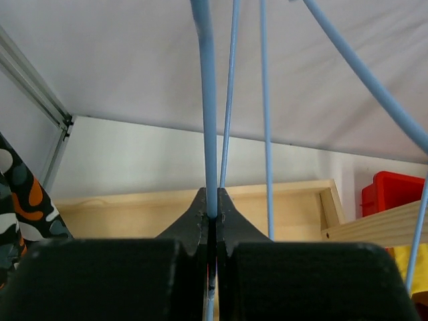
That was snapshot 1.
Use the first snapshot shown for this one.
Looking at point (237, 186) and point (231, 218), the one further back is point (237, 186).
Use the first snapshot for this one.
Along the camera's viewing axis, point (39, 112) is 53.0 centimetres out.
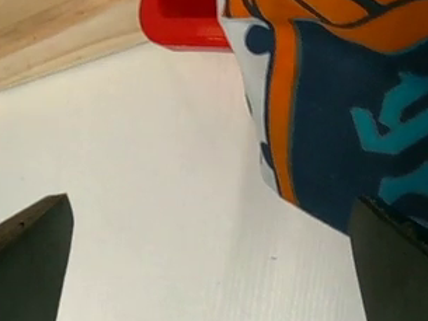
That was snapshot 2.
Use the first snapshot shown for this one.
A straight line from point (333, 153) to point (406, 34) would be 32.3 centimetres long.
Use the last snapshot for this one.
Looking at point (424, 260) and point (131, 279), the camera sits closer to point (424, 260).
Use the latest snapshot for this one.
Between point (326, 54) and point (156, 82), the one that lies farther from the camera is point (156, 82).
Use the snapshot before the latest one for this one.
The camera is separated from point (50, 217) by 29.6 centimetres.
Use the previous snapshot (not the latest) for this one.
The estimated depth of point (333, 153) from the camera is 59.9 centimetres.
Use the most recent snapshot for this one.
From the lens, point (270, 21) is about 17.4 centimetres away.
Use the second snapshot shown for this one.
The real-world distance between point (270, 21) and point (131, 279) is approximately 23.7 centimetres.
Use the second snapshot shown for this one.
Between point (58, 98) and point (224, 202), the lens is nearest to point (224, 202).
